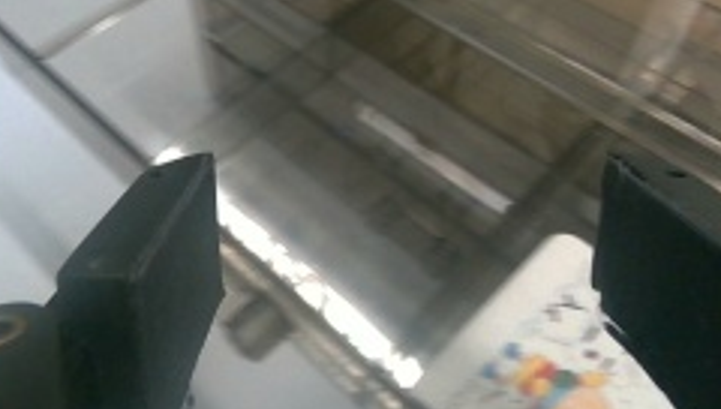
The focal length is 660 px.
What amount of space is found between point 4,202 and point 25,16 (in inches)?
3.81

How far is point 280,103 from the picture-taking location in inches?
9.78

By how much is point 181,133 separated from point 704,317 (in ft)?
0.764

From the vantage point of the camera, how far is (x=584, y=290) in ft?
0.484

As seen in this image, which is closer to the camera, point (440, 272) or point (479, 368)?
point (479, 368)

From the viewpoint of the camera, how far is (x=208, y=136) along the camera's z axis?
27.1 centimetres

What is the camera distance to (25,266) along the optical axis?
0.235 metres

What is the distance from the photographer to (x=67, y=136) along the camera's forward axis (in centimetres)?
27.0

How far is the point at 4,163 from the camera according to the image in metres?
0.261

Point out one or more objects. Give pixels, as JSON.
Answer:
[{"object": "box", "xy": [554, 28]}]

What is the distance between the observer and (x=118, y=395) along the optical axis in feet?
0.218

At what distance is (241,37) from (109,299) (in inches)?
7.47

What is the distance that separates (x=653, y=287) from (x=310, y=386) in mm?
150

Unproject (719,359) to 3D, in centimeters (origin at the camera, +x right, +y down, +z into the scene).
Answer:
(3.7, 1.6, 7.0)

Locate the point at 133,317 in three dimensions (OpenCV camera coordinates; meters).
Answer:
(-0.022, 0.011, 0.064)

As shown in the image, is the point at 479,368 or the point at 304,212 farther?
the point at 304,212

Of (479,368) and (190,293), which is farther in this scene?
(479,368)

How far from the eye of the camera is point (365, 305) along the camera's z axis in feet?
0.754
